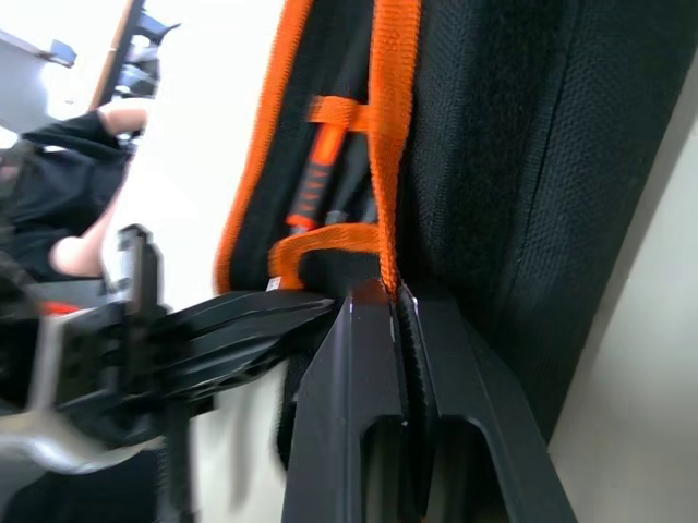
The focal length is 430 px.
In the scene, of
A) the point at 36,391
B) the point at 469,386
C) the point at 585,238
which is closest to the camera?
the point at 469,386

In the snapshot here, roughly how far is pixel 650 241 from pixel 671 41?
37 millimetres

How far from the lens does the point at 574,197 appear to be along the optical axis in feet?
0.268

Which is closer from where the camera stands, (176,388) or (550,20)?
(550,20)

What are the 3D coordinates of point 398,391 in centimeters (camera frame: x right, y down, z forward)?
(0.7, 1.9, 6.0)

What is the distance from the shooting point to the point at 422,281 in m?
0.089

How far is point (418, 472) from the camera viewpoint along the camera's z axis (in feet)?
0.205

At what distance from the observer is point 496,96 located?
0.086 m

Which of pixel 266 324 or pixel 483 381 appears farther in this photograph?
pixel 266 324

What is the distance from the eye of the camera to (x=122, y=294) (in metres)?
0.167

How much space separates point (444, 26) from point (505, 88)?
1.9 centimetres

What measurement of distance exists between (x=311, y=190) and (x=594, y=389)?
101mm

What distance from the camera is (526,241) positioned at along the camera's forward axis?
3.38 inches

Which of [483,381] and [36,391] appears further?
[36,391]

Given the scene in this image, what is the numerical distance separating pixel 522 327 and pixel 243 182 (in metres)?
0.114

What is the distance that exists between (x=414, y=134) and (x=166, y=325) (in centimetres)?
11.9

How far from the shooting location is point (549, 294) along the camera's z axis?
0.087m

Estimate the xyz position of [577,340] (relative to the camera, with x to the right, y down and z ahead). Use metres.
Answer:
(0.049, 0.018, 0.091)

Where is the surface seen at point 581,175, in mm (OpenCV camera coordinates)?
(45, -15, 81)

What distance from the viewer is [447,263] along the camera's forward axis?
94mm

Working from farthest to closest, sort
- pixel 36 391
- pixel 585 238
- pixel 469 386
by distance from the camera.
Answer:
pixel 36 391
pixel 585 238
pixel 469 386

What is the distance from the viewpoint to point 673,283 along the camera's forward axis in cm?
8.1

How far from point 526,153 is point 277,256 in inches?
3.59
